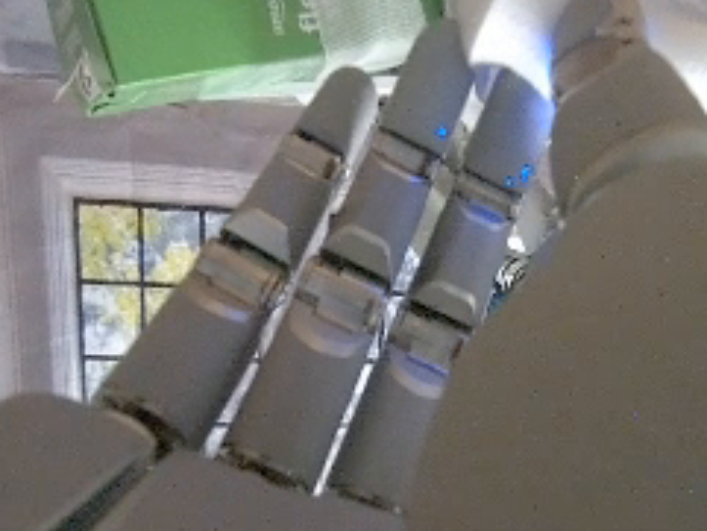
pixel (139, 321) z distance from camera:
62.9 cm
measured distance pixel (57, 274) to pixel (221, 145):
18.5 cm
true distance pixel (139, 321) to pixel (133, 330):
1.0 cm
pixel (133, 330) distance from lens:
63.0 cm
pixel (168, 192) depth value:
61.9 cm
